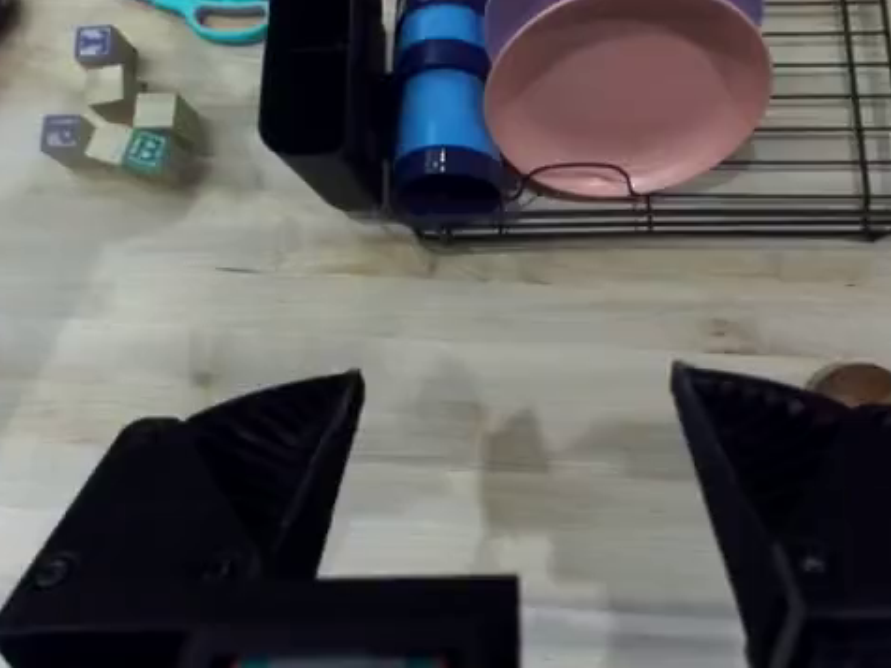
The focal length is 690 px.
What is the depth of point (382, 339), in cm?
50.3
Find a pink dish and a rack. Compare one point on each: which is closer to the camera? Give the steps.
Pink dish: at (631, 75), depth ≈ 42.7 cm
Rack: at (843, 171), depth ≈ 52.4 cm
Comparison: 42.7 < 52.4
Closer to the camera: pink dish
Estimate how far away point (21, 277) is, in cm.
52.3
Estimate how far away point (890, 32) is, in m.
0.549
